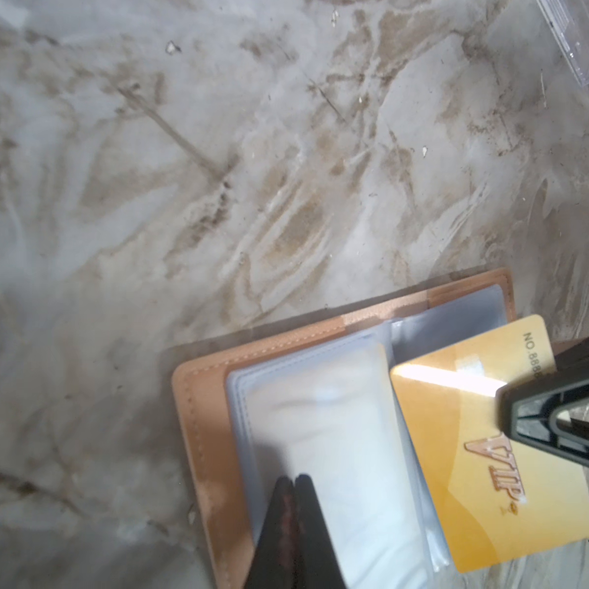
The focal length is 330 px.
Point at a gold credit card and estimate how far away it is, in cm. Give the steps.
Location: (513, 506)
Edges: (464, 341), (531, 554)
Apparent span = sqrt((531 - 464)**2 + (554 - 341)**2) = 223 px
Actual span ~ 8.3 cm
Depth = focal length * actual span / apparent span = 330 * 8.3 / 223 = 12.3 cm
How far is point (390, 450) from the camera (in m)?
0.126
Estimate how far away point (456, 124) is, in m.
0.150
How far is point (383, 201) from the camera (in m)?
0.129
